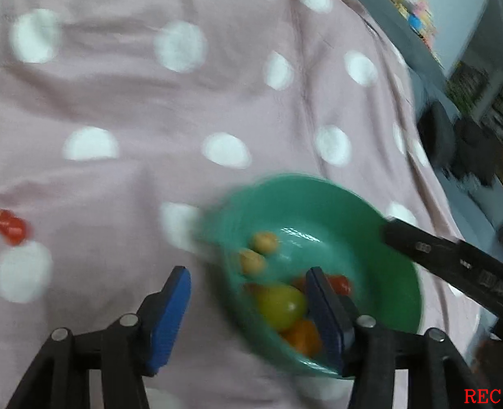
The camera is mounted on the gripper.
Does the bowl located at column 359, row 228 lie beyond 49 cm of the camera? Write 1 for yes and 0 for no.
0
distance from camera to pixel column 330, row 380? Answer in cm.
The depth is 19 cm.
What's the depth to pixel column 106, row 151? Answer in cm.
About 28 cm from the camera.
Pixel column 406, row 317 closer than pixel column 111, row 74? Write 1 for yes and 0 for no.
1
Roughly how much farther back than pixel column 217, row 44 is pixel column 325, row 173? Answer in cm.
That's about 12 cm.
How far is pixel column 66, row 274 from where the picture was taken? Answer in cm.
It's about 18 cm away.
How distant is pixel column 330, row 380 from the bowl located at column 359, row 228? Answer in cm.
Best guess: 18 cm.
